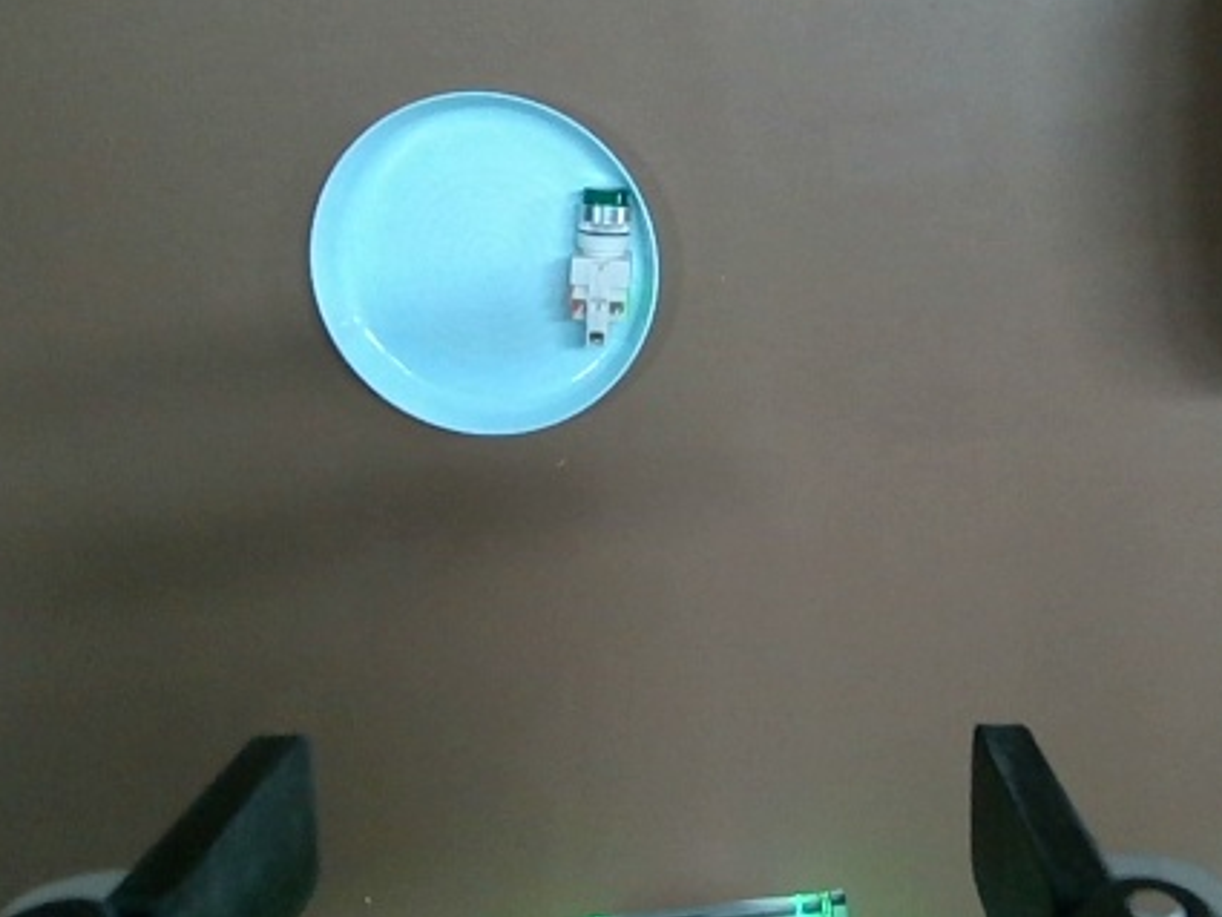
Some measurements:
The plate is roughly 18.5 cm across.
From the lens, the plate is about 59.7 cm away.
